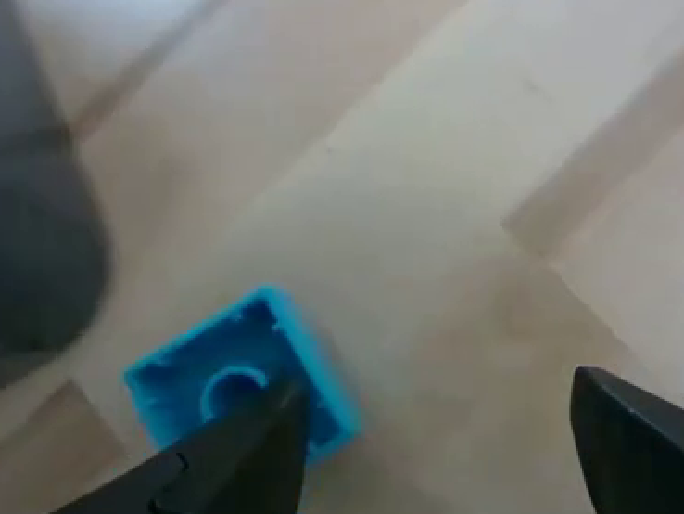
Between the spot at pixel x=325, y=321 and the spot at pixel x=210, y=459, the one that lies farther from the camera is the spot at pixel x=325, y=321.
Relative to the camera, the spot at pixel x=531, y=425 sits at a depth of 4.6 inches.
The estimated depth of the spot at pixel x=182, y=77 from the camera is 5.9 inches.
